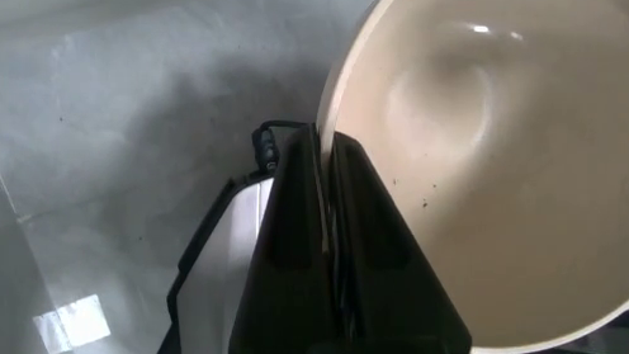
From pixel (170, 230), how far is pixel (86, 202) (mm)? Best guess: 137 mm.
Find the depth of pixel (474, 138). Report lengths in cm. Depth: 18.4 cm.
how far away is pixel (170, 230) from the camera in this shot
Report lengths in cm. It's 67.4 cm away.
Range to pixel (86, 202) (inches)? 25.0 in, roughly.
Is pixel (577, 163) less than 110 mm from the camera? No.
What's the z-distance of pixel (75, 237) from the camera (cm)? 64.0 cm, roughly.
